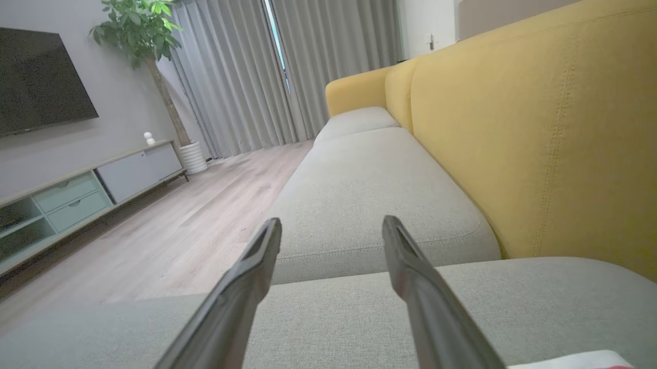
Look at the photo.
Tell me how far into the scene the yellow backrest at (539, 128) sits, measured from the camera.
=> Around 0.377 m
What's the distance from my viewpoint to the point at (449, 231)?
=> Around 0.491 m
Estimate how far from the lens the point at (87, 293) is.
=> Around 1.210 m
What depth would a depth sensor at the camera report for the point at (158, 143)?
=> Around 2.528 m
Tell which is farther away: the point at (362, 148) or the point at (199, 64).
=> The point at (199, 64)
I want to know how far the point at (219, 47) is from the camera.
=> Around 3.227 m
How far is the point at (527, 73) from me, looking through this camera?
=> Around 0.386 m
